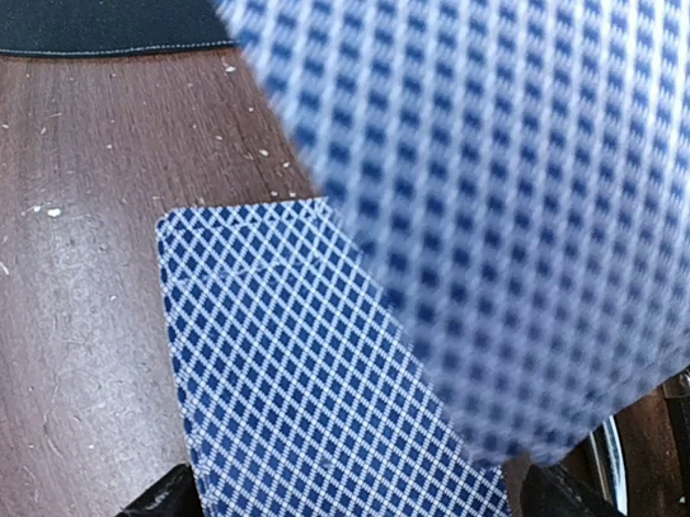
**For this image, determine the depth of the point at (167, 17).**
Close to 5.1 in.

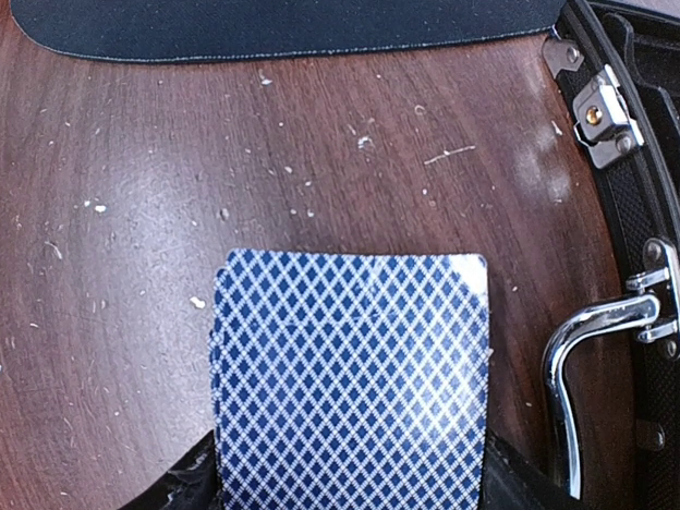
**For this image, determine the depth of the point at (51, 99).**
Close to 4.6 in.

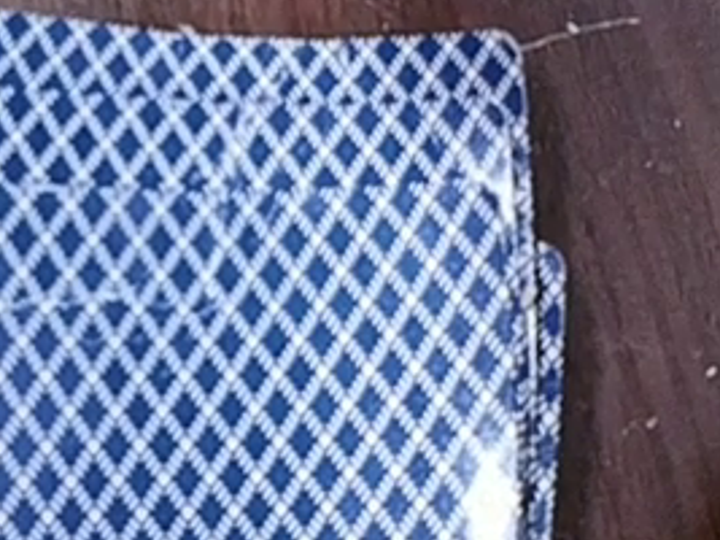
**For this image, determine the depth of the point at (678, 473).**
Close to 4.2 in.

